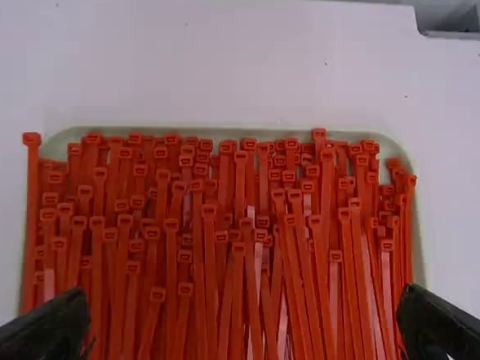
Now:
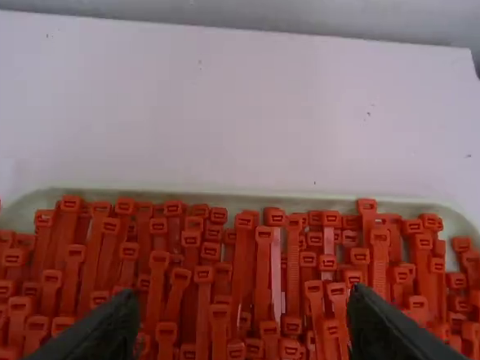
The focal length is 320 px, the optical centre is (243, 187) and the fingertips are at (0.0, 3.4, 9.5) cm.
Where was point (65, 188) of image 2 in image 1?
[88, 127]
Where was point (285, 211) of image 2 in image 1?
[256, 139]
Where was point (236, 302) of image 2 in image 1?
[221, 205]
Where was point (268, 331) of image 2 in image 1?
[244, 224]
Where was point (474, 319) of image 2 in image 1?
[395, 213]
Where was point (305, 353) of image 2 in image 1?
[272, 239]
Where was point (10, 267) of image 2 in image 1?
[54, 184]
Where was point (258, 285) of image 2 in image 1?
[237, 193]
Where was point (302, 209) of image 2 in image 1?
[270, 139]
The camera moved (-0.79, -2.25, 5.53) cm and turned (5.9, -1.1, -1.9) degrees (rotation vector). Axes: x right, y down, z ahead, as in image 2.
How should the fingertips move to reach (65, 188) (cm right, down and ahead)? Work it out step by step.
Match in image 1: (88, 127)
Lens distortion: small
With the camera's turn undone = (88, 127) rotated by (-5.9, 1.1, 1.9) degrees = (99, 156)
Shift in x = 99 - 65 = 34 px
Pixels from centre = 99 - 243 = -144 px
Depth = (focal length * move right - pixels from centre * move ahead) / shift = (320 * (-0.79) - (-144) * 5.53) / 34 = (-252.8 - (-796.32)) / 34 = 543.52 / 34 = 16.0 cm
Right of the camera = (x - centre x) * depth / focal length = (65 - 243) * 16.0 / 320 = -8.9 cm
Down from the camera = (y - centre y) * depth / focal length = (188 - 187) * 16.0 / 320 = 0.1 cm
Offset = (right, down, depth) - fingertips = (-8.9, 0.1, 16.0) - (0.0, 3.4, 9.5) = (-8.9, -3.3, 6.5) cm
Between the fingers? no
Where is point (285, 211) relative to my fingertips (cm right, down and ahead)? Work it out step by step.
Match in image 1: (256, 139)
Lens distortion: small
With the camera's turn undone = (256, 139) rotated by (-5.9, 1.1, 1.9) degrees = (263, 173)
Shift in y = 173 - 211 = -38 px
Pixels from centre = 173 - 187 = -14 px
Depth = (focal length * move down - pixels from centre * move ahead) / shift = (320 * (-2.25) - (-14) * 5.53) / (-38) = (-720 - (-77.42)) / (-38) = -642.58 / (-38) = 16.9 cm
Right of the camera = (x - centre x) * depth / focal length = (285 - 243) * 16.9 / 320 = 2.2 cm
Down from the camera = (y - centre y) * depth / focal length = (211 - 187) * 16.9 / 320 = 1.3 cm
Offset = (right, down, depth) - fingertips = (2.2, 1.3, 16.9) - (0.0, 3.4, 9.5) = (2.2, -2.1, 7.4) cm
Between the fingers? no
